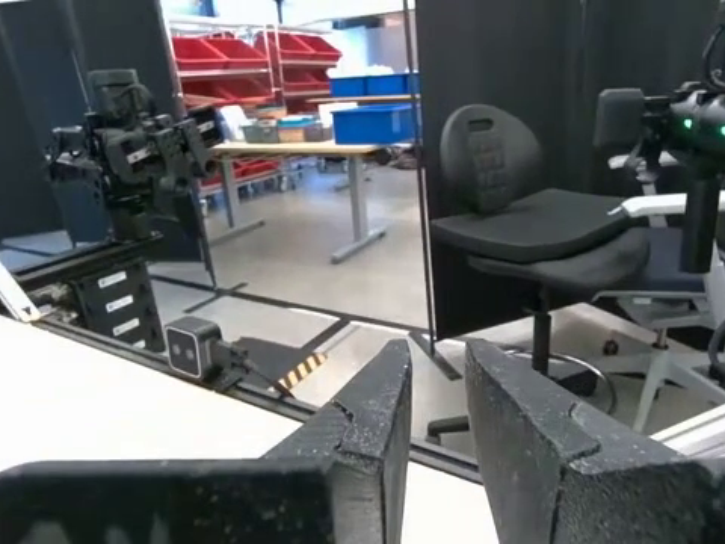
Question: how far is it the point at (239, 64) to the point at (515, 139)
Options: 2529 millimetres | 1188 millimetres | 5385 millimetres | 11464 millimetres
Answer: 2529 millimetres

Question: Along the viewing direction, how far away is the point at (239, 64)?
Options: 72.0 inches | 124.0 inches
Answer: 124.0 inches

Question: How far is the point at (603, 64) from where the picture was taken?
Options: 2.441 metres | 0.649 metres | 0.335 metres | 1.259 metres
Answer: 1.259 metres

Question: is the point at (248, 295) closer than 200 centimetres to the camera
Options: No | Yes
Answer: No

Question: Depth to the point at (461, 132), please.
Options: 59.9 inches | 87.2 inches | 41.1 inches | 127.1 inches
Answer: 41.1 inches

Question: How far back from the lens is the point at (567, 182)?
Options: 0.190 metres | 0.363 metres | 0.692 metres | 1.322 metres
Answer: 1.322 metres

